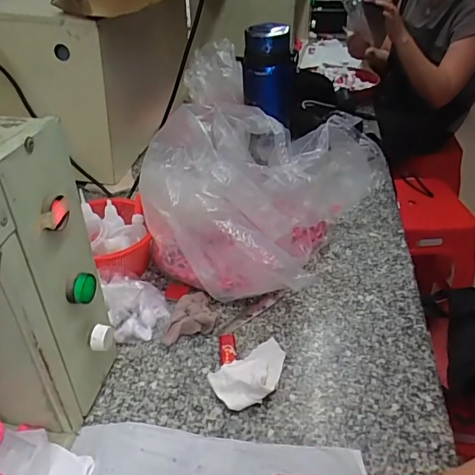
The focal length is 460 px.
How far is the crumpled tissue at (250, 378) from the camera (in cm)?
49.5
